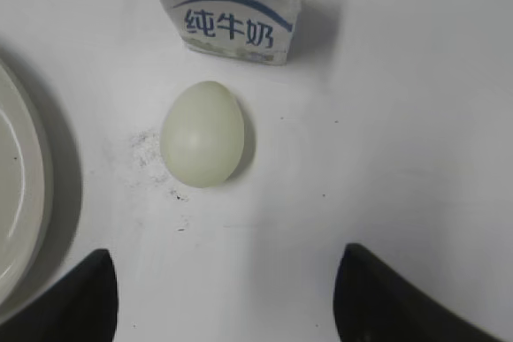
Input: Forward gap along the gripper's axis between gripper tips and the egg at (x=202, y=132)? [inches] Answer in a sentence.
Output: The axial distance from the jaws to the egg at (x=202, y=132) is 4.5 in.
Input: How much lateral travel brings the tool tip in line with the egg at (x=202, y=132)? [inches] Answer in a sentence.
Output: I need to move sideways to line up with the egg at (x=202, y=132), and the move is 0.4 in left.
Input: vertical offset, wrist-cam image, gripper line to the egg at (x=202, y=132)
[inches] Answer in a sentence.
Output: The gripper's vertical error to the egg at (x=202, y=132), expressed in its own frame, is 0.4 in up.
